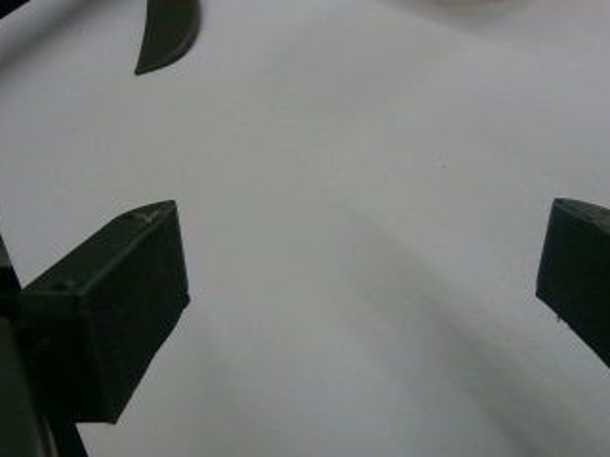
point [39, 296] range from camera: 6.5 cm
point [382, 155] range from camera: 19.9 cm
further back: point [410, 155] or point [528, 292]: point [410, 155]
